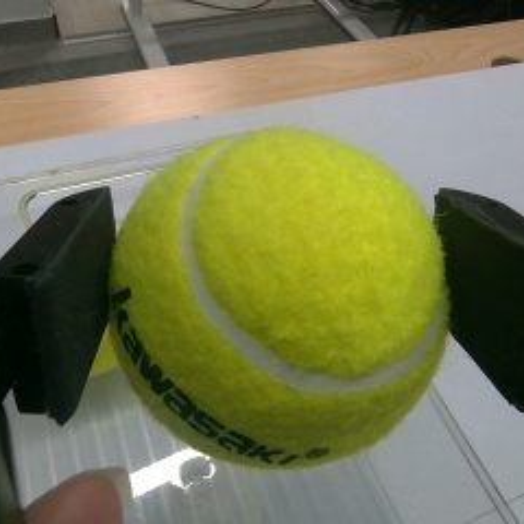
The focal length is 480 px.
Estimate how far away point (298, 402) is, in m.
0.079
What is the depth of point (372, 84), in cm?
44.1
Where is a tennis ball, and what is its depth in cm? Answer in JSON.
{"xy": [278, 298], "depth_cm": 7.7}
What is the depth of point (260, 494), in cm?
20.3
